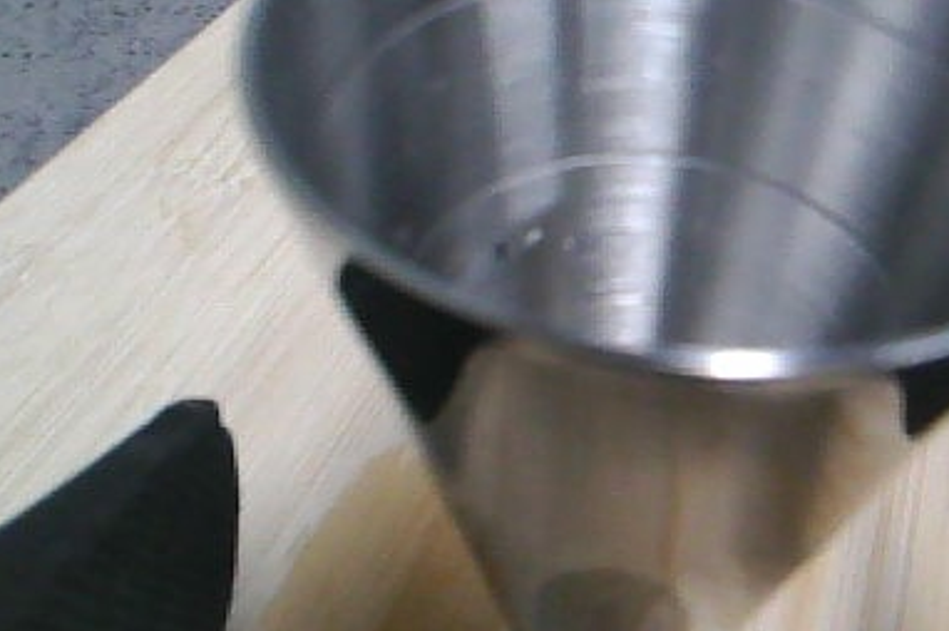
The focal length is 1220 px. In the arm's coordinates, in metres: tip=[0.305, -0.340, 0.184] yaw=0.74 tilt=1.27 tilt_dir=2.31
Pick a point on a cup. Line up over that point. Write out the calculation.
Cup: pixel (679, 147)
Going straight down, the gripper lands at: (648, 494)
Offset right in the picture ≈ 0.000 m
Offset up in the picture ≈ 0.006 m
Picture right, in the arm's axes = (cos(yaw), sin(yaw)) = (cos(0.74), sin(0.74)) = (0.738, 0.674)
Picture up, in the arm's axes = (-sin(yaw), cos(yaw)) = (-0.674, 0.738)
Move = offset right · picture right + offset up · picture up = 0.000 · (0.738, 0.674) + 0.006 · (-0.674, 0.738) = (-0.004, 0.004) m
New position = tip + move = (0.305, -0.340) + (-0.004, 0.004) = (0.301, -0.336) m
Distance to move = √((-0.004)² + 0.004²) = 0.006 m
Lined up to begin with (within 0.02 m)? 0.006 < 0.02, so yes
